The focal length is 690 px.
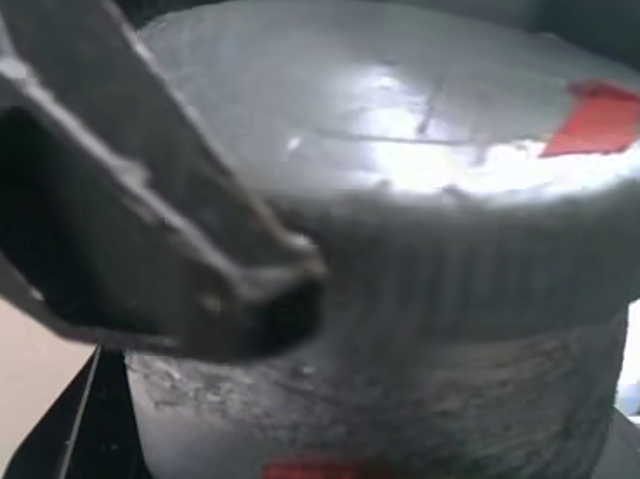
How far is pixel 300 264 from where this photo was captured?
0.051m

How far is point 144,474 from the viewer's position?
0.198ft

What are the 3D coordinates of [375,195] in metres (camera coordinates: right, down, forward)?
(0.004, -0.003, 0.052)

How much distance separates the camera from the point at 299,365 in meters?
0.052

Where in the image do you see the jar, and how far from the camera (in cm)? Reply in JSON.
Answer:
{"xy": [472, 413], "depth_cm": 5.4}

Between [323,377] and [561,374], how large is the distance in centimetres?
1.9

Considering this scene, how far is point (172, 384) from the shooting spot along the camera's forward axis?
0.055m

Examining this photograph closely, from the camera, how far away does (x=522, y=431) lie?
56 millimetres

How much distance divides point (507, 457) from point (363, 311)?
0.058ft

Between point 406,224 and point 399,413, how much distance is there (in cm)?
1.5

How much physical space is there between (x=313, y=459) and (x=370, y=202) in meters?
0.021

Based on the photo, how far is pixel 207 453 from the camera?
55 mm

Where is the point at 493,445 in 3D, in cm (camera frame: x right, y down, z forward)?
(1.4, 1.7, 5.5)

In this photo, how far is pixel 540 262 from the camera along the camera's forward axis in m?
0.053

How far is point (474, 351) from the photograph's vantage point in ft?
0.174
